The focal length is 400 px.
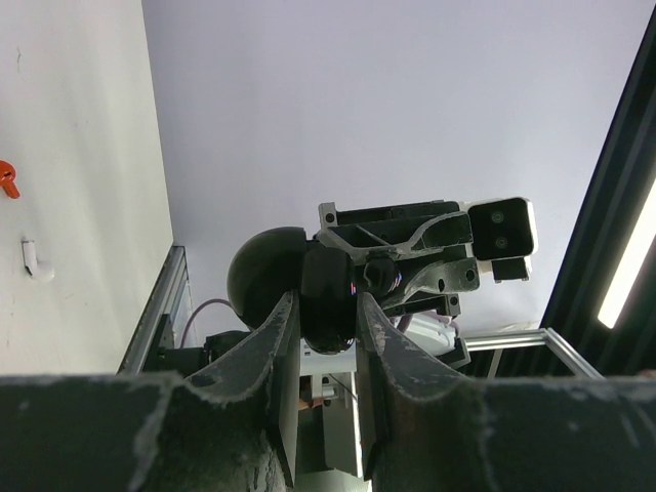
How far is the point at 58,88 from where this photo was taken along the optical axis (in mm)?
319

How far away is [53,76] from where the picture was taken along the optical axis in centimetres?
31.2

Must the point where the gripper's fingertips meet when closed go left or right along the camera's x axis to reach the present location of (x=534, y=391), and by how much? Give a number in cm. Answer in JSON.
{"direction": "right", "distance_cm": 1.9}

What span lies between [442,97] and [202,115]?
1.466ft

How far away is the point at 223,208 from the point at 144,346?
34.6 cm

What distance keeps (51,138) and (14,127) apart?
4.7 centimetres

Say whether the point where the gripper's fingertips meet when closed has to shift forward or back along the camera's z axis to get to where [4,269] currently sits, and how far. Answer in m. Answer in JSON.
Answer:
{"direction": "forward", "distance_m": 0.096}

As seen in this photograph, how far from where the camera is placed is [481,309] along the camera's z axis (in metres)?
1.03

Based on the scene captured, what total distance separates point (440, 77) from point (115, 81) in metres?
0.55

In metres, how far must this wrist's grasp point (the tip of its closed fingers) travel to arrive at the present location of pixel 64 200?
0.28

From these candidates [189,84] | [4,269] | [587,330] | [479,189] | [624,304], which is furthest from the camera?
[587,330]

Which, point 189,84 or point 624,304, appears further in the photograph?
point 624,304

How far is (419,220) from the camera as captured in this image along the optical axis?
0.26 m

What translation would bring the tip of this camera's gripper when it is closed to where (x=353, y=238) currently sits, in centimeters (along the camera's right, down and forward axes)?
(1.3, -2.3, 8.8)

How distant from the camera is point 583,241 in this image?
90.77 inches

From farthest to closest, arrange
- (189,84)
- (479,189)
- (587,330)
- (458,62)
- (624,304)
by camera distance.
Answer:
(587,330)
(624,304)
(479,189)
(458,62)
(189,84)

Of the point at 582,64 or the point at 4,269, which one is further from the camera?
the point at 582,64

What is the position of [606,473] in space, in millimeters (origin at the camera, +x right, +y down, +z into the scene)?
(20, 17, 30)

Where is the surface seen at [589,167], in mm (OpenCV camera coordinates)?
(573, -174, 888)

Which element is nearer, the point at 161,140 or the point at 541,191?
the point at 161,140

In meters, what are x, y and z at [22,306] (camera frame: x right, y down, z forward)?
(-0.206, 0.041, 0.261)

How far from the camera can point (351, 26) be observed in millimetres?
679

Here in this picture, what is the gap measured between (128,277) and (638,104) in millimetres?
2313

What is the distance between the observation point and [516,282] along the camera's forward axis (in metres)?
1.01

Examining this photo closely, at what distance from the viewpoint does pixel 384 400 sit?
3.22 inches

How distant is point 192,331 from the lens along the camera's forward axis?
0.88 meters

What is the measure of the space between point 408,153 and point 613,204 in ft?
5.95
